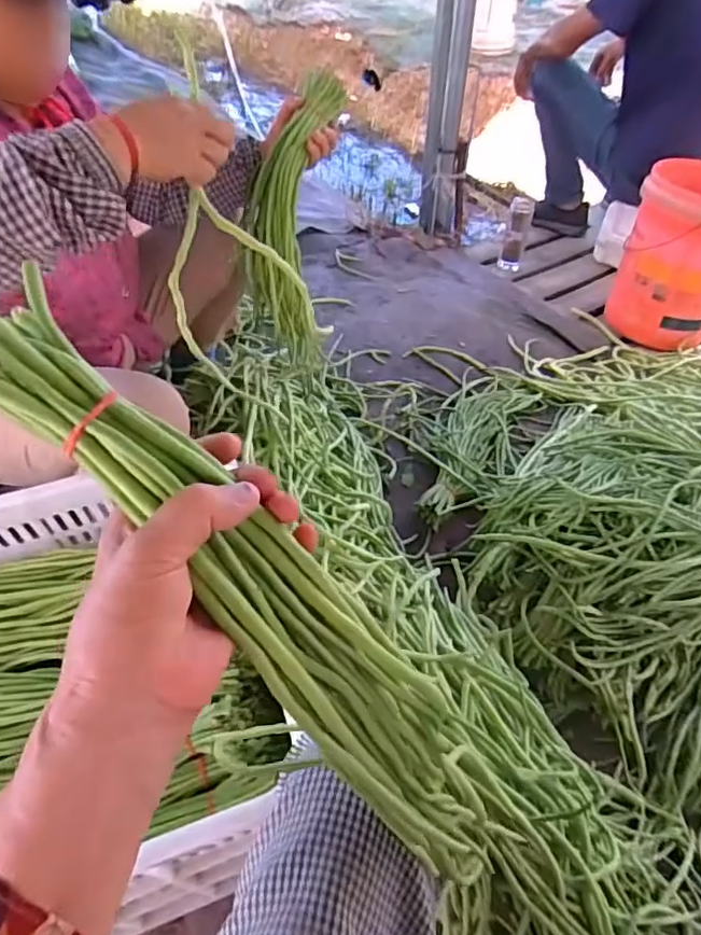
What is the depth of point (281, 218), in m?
0.93
